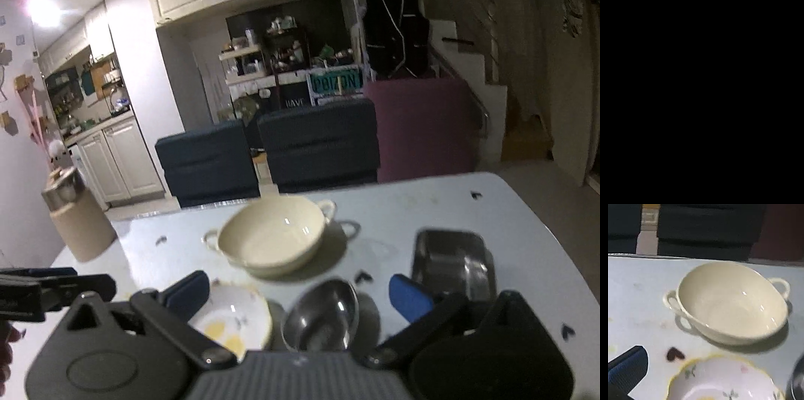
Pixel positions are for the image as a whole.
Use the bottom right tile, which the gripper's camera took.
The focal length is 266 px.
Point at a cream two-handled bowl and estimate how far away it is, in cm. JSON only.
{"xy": [732, 303], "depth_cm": 49.9}
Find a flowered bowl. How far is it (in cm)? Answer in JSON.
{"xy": [727, 393], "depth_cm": 35.0}
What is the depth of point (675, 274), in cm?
52.3
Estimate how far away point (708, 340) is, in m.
0.416
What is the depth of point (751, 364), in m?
0.359
